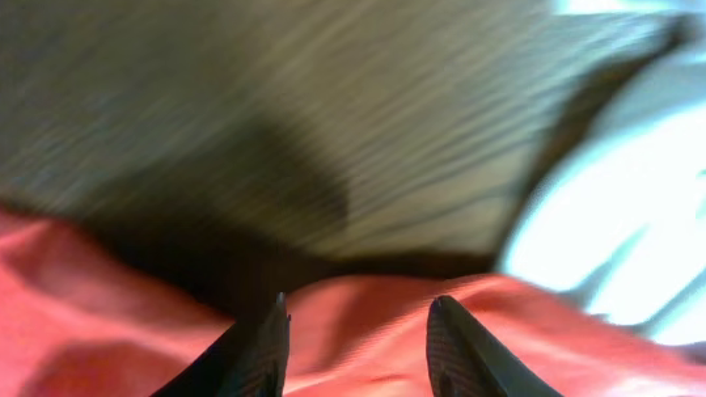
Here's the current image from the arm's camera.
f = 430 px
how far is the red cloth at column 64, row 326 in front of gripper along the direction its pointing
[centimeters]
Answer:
Roughly 3.4 cm.
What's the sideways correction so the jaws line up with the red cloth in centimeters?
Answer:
Left 9.9 cm.
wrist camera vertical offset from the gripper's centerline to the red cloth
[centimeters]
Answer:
Down 3.9 cm.
